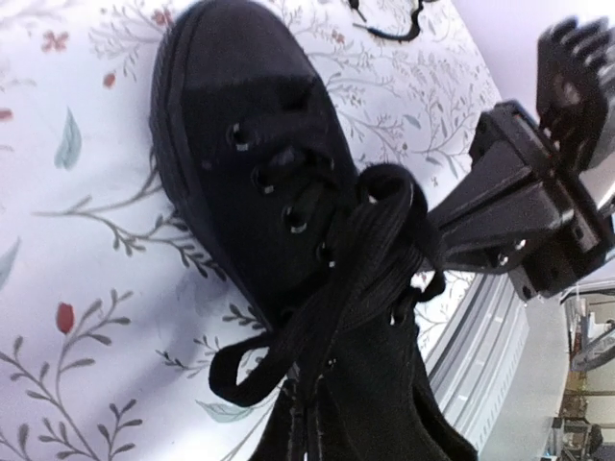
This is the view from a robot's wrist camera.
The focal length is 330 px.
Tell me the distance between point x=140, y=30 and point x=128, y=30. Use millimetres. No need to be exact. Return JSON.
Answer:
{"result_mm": 7}
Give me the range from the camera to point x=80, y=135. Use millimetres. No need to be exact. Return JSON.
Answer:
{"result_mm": 108}
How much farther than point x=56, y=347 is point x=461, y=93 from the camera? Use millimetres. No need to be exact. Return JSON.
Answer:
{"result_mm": 269}
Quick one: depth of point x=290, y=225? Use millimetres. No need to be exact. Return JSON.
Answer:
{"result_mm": 108}
